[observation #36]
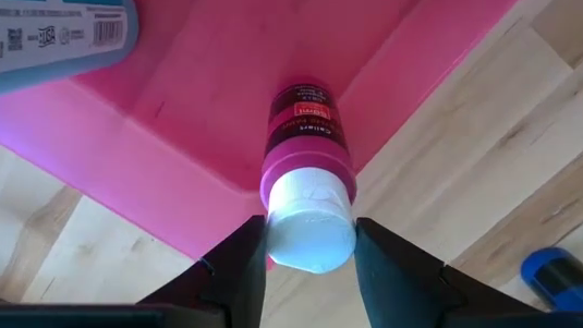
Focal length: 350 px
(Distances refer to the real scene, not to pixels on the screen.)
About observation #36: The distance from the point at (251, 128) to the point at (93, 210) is 118 millimeters.
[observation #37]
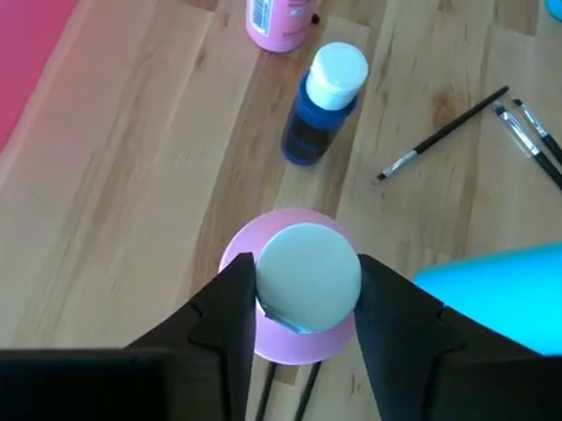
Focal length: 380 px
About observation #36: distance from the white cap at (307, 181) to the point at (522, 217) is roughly 188 millimeters
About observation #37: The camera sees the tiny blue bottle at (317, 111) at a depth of 204 millimeters.
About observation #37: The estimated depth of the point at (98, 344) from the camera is 230 millimeters.
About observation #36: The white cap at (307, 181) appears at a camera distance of 107 millimeters.
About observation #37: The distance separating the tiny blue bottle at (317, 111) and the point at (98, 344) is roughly 192 millimeters.
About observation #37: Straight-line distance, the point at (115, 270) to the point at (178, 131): 106 millimeters.
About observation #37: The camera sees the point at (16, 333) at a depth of 225 millimeters.
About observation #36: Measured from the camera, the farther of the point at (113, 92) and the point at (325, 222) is the point at (113, 92).
